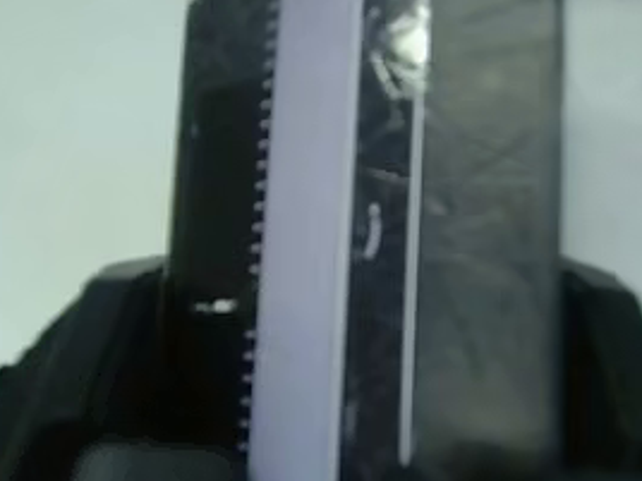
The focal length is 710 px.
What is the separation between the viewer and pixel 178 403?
9.7 centimetres

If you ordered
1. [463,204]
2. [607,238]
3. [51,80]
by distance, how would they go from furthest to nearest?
1. [51,80]
2. [607,238]
3. [463,204]

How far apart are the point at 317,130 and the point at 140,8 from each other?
176 millimetres

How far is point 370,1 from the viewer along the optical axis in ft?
0.323

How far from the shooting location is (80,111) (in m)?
0.223

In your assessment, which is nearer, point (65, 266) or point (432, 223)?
point (432, 223)

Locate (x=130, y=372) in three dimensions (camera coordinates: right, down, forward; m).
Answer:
(-0.024, 0.016, 0.087)

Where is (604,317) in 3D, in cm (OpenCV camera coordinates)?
(3.6, 1.0, 8.8)

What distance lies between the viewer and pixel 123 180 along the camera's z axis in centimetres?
20.5

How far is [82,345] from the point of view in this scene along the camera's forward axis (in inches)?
3.39

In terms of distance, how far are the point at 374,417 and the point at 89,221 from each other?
0.136 metres

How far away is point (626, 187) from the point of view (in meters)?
0.189

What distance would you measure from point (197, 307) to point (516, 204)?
1.79 inches

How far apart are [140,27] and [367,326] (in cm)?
18.8

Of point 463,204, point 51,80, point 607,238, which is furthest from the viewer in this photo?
point 51,80

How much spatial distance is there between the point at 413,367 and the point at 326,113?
0.036 m

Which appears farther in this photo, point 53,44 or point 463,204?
point 53,44

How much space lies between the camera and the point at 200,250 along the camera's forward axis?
102 millimetres

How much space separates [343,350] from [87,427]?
0.031 meters

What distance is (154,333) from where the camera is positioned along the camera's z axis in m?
0.098

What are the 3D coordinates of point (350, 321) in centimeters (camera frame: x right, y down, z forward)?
(0.4, 1.0, 8.7)

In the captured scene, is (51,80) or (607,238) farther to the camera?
(51,80)

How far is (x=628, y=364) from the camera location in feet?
0.264
